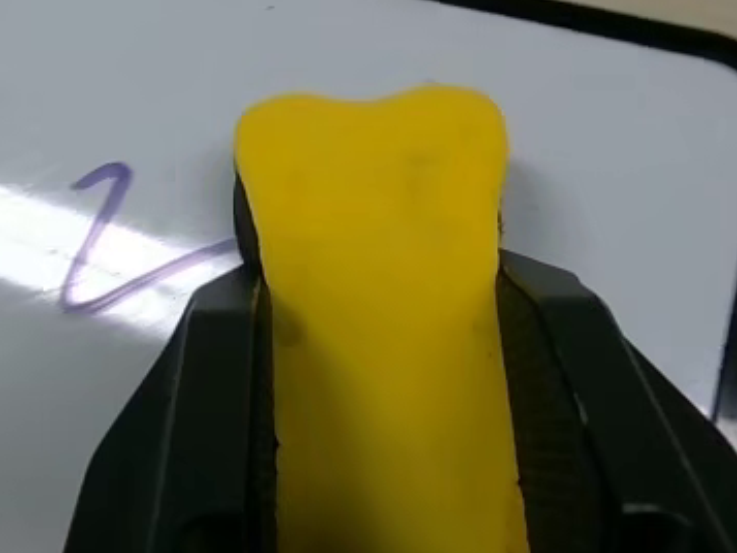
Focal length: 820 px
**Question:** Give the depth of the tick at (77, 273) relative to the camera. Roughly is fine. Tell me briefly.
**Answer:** I'd say 0.12 meters.

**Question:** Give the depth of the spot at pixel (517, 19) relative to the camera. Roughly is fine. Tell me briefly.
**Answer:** I'd say 0.13 meters.

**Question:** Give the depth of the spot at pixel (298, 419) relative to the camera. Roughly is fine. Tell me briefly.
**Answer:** I'd say 0.09 meters.

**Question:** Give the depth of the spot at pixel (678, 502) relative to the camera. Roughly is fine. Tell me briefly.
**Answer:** I'd say 0.07 meters.

